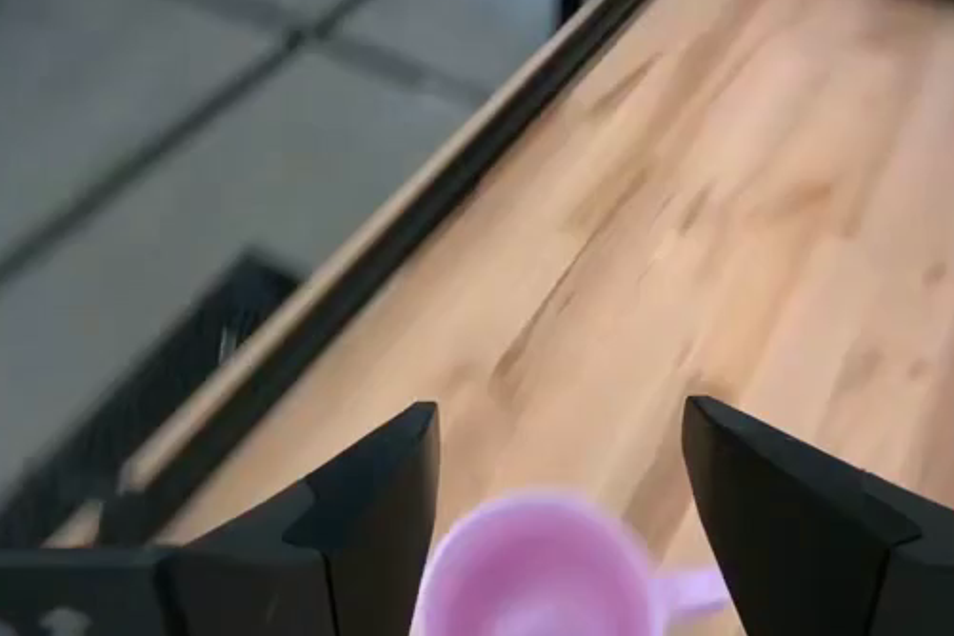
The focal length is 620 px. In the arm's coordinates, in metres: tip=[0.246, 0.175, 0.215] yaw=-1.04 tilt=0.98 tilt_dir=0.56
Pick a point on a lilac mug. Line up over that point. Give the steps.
Lilac mug: pixel (543, 585)
Spot straight below the gripper: (542, 626)
Error right in the image ≈ 0.001 m
Error up in the image ≈ 0.014 m
Image right, in the arm's axes = (cos(yaw), sin(yaw)) = (cos(-1.04), sin(-1.04)) = (0.506, -0.862)
Image up, in the arm's axes = (-sin(yaw), cos(yaw)) = (0.862, 0.506)
Move = error right * image right + error up * image up = 0.001 * (0.506, -0.862) + 0.014 * (0.862, 0.506) = (0.013, 0.006) m
Goal = tip + move = (0.246, 0.175) + (0.013, 0.006) = (0.259, 0.181) m
Distance to move = sqrt(0.013^2 + 0.006^2) = 0.014 m
Lined up before the move (within 0.02 m)? 0.014 < 0.02, so yes
